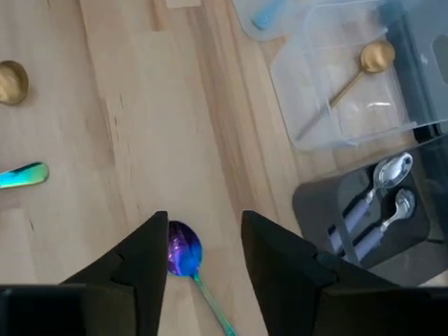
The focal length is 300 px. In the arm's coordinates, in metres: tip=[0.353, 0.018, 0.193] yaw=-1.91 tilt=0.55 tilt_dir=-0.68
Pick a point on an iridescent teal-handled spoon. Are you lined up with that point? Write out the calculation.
Iridescent teal-handled spoon: pixel (184, 241)
Spot straight below the gripper: (150, 218)
Gap right in the picture ≈ 0.029 m
Gap up in the picture ≈ -0.021 m
Picture right, in the arm's axes = (cos(yaw), sin(yaw)) = (cos(-1.91), sin(-1.91)) = (-0.333, -0.943)
Picture up, in the arm's axes = (-sin(yaw), cos(yaw)) = (0.943, -0.333)
Move = gap right × picture right + gap up × picture up = 0.029 × (-0.333, -0.943) + (-0.021) × (0.943, -0.333) = (-0.029, -0.020) m
Target = tip + move = (0.353, 0.018) + (-0.029, -0.020) = (0.324, -0.002) m
Length of the move = √((-0.029)² + (-0.020)²) = 0.035 m
Lined up (within 0.02 m)? 0.035 ≥ 0.02, so no
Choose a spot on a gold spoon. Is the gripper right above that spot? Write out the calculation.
Gold spoon: pixel (9, 80)
Spot straight below the gripper: (150, 218)
Gap right in the picture ≈ -0.135 m
Gap up in the picture ≈ 0.124 m
Picture right, in the arm's axes = (cos(yaw), sin(yaw)) = (cos(-1.91), sin(-1.91)) = (-0.333, -0.943)
Picture up, in the arm's axes = (-sin(yaw), cos(yaw)) = (0.943, -0.333)
Move = gap right × picture right + gap up × picture up = -0.135 × (-0.333, -0.943) + 0.124 × (0.943, -0.333) = (0.162, 0.086) m
Target = tip + move = (0.353, 0.018) + (0.162, 0.086) = (0.515, 0.104) m
Length of the move = √(0.162² + 0.086²) = 0.183 m
Lined up (within 0.02 m)? 0.183 ≥ 0.02, so no
